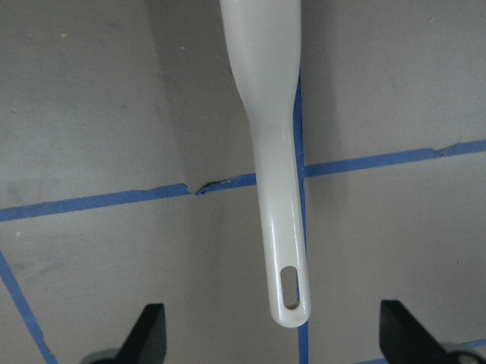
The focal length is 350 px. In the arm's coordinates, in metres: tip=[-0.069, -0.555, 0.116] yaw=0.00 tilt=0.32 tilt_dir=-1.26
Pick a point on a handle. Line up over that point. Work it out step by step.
Handle: pixel (262, 28)
Where the gripper would land: (244, 198)
Error right in the picture ≈ 0.005 m
Error up in the picture ≈ 0.120 m
Picture right, in the arm's axes = (cos(yaw), sin(yaw)) = (cos(0.00), sin(0.00)) = (1.000, 0.000)
Picture up, in the arm's axes = (-sin(yaw), cos(yaw)) = (0.000, 1.000)
Move = error right × picture right + error up × picture up = 0.005 × (1.000, 0.000) + 0.120 × (0.000, 1.000) = (0.005, 0.120) m
Target = tip + move = (-0.069, -0.555) + (0.005, 0.120) = (-0.064, -0.435) m
Length of the move = √(0.005² + 0.120²) = 0.120 m
Lined up to begin with (within 0.02 m)? 0.120 ≥ 0.02, so no
